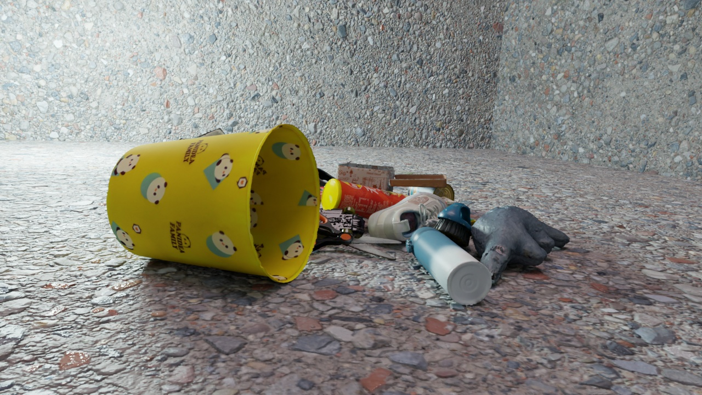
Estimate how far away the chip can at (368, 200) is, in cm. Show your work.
Edges: (322, 186), (398, 202)
Actual size across the view ≈ 16.5 cm
Size in the image = √((398 − 322)² + (202 − 186)²) = 78 px
Focal length ≈ 500 px
Distance from the camera = focal length × actual size / size in the image = 500 × 16.5 / 78 = 105.8 cm
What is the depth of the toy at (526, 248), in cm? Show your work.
Edges: (480, 262), (558, 229)
Actual size across the view ≈ 15.2 cm
Size in the image = √((558 − 480)² + (262 − 229)²) = 85 px
Distance from the camera = focal length × actual size / size in the image = 500 × 15.2 / 85 = 89.4 cm
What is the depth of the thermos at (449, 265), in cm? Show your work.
Edges: (410, 237), (485, 295)
Actual size across the view ≈ 14.9 cm
Size in the image = √((485 − 410)² + (295 − 237)²) = 95 px
Distance from the camera = focal length × actual size / size in the image = 500 × 14.9 / 95 = 78.4 cm
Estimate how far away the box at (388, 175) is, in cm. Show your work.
Edges: (336, 172), (445, 185)
Actual size across the view ≈ 26.8 cm
Size in the image = √((445 − 336)² + (185 − 172)²) = 110 px
Distance from the camera = focal length × actual size / size in the image = 500 × 26.8 / 110 = 121.8 cm
